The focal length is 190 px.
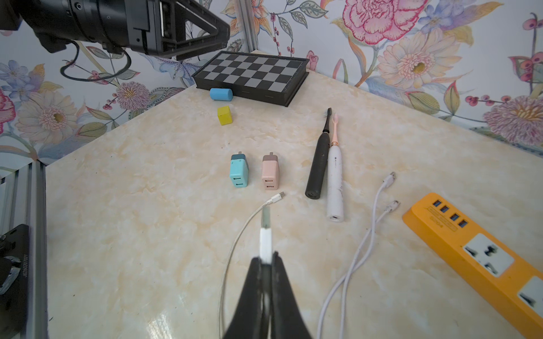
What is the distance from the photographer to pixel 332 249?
27.1 centimetres

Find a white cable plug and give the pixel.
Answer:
(265,243)

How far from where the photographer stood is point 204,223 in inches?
12.74

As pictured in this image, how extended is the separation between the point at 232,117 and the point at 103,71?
376 mm

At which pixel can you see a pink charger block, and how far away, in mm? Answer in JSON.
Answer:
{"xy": [270, 173], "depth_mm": 317}

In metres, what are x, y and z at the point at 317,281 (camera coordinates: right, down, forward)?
(0.069, 0.147, 0.251)

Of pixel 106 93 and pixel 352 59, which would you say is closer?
pixel 352 59

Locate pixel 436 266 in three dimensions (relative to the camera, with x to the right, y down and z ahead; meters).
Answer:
(0.220, 0.124, 0.243)

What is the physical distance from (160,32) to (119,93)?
495mm

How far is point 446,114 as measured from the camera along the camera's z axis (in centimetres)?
40.1

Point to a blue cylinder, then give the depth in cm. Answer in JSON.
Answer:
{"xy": [221, 94], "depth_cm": 51.5}

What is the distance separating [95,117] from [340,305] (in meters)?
0.717

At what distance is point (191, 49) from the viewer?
0.706 feet

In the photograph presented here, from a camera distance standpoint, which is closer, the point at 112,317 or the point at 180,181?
the point at 112,317

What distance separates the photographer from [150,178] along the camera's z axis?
403 mm

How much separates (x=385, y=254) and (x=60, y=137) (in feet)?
2.580

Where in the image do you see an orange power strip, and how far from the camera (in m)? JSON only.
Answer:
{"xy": [482, 258], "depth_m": 0.216}

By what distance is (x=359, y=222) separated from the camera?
28.8cm

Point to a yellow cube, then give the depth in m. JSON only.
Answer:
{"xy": [225, 115], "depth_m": 0.455}

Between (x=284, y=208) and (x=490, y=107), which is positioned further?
(x=490, y=107)

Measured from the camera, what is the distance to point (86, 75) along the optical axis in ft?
1.617

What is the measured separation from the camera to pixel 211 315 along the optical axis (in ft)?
0.805
